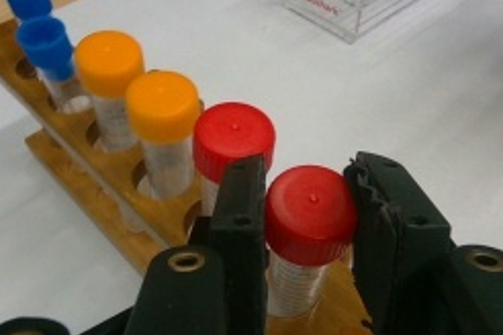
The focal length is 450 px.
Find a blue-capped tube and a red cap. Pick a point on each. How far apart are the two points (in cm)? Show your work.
Blue-capped tube: at (39, 35), depth ≈ 15.6 cm
Red cap: at (311, 219), depth ≈ 8.7 cm
Offset across the image ≈ 10.7 cm
Depth offset = 15.6 - 8.7 = 6.9 cm
Straight-line distance = √(offset across the image² + depth offset²) = √(10.7² + 6.9²) = 12.7 cm
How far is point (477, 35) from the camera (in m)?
0.363
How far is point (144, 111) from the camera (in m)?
0.125
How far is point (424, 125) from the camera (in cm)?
29.8
